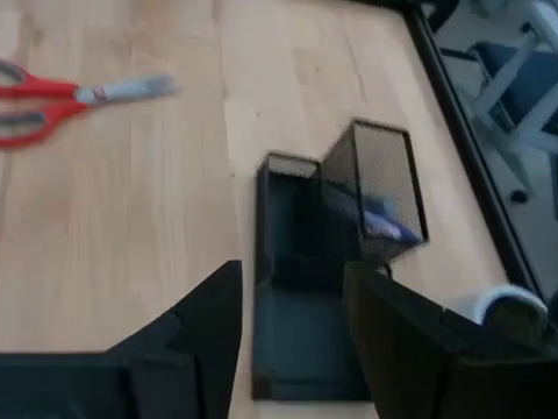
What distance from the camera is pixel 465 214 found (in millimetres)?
446

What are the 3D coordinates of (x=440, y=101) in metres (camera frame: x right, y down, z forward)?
(0.215, -0.145, 0.518)

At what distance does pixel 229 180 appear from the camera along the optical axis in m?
0.356

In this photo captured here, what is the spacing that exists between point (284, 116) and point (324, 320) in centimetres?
21.9

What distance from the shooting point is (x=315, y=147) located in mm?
411

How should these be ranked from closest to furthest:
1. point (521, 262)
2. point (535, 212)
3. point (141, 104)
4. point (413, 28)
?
point (141, 104)
point (521, 262)
point (413, 28)
point (535, 212)

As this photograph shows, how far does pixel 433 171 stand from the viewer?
45.8 cm

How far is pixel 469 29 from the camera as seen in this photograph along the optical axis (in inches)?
91.56

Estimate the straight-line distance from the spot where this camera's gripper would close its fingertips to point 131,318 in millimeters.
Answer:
211

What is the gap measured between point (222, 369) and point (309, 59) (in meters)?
0.452

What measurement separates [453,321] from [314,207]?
0.284 metres

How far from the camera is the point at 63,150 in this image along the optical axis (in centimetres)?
31.1

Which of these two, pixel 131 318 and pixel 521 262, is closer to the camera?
pixel 131 318

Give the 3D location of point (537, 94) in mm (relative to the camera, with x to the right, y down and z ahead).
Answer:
(878, -391, 1327)

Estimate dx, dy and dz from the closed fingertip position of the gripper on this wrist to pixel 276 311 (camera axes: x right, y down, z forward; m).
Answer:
(-0.007, 0.066, 0.205)

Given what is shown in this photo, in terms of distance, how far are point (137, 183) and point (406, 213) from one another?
222 mm

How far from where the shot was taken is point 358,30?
52.9cm

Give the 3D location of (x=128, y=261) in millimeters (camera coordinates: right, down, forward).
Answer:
(-120, 41, 292)

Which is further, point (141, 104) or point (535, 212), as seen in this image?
point (535, 212)

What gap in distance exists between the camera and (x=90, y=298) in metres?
0.271

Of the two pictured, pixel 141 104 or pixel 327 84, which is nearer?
pixel 141 104

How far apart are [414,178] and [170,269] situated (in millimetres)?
207

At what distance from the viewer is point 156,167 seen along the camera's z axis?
0.335 metres

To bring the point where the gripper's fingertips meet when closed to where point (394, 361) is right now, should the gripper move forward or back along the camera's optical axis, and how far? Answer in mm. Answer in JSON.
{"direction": "back", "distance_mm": 33}

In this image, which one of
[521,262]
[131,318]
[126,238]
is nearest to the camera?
[131,318]

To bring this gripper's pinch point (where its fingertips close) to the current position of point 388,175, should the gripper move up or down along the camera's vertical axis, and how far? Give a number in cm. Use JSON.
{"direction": "up", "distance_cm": 4.5}

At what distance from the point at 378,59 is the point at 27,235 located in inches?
18.21
